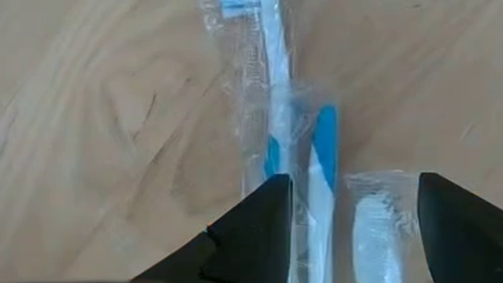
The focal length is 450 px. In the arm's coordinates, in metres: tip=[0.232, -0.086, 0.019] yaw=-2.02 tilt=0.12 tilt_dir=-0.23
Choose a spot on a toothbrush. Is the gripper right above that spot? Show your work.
Toothbrush: at (376, 231)
Where the gripper would land: (346, 150)
Error right in the picture ≈ 0.009 m
Error up in the picture ≈ -0.027 m
Picture right, in the arm's axes = (cos(yaw), sin(yaw)) = (cos(-2.02), sin(-2.02)) = (-0.434, -0.901)
Picture up, in the arm's axes = (-sin(yaw), cos(yaw)) = (0.901, -0.434)
Move = error right × picture right + error up × picture up = 0.009 × (-0.434, -0.901) + (-0.027) × (0.901, -0.434) = (-0.028, 0.004) m
New position = tip + move = (0.232, -0.086) + (-0.028, 0.004) = (0.204, -0.082) m
Distance to move = √((-0.028)² + 0.004²) = 0.028 m
Lined up (within 0.02 m)? 0.028 ≥ 0.02, so no
